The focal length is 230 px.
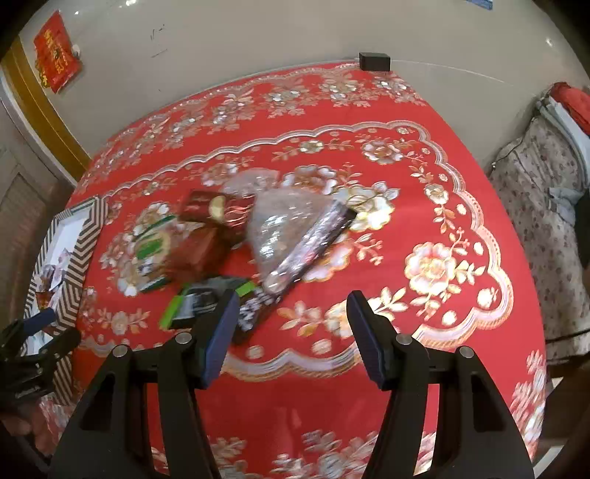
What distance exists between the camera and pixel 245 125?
1.025ft

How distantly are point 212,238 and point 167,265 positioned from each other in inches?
1.85

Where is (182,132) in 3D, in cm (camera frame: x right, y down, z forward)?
(-20.2, -19.9, 34.9)

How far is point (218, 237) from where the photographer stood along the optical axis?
0.181m

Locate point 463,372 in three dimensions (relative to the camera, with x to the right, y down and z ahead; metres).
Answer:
(0.058, 0.044, 0.051)

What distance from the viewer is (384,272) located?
17.1cm

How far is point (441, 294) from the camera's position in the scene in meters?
0.151

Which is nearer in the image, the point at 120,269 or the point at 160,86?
the point at 120,269

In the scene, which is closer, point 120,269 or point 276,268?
point 276,268

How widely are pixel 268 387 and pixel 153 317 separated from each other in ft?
0.428

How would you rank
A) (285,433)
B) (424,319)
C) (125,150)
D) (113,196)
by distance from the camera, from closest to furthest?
(285,433), (424,319), (113,196), (125,150)

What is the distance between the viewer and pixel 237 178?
20.6cm

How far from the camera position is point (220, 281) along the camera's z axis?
164 millimetres

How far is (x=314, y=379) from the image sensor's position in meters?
0.141

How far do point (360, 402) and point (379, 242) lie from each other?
0.130 metres

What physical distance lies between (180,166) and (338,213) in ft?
0.795

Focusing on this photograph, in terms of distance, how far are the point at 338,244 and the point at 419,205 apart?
0.091m

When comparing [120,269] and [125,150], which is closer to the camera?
[120,269]

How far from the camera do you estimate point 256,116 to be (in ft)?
1.050

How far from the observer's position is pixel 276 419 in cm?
12.9

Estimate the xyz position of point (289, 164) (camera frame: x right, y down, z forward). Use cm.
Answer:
(-0.3, -8.7, 24.8)

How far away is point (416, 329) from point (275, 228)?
0.133m

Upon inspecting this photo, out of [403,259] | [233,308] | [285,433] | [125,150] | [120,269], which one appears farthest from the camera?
[125,150]
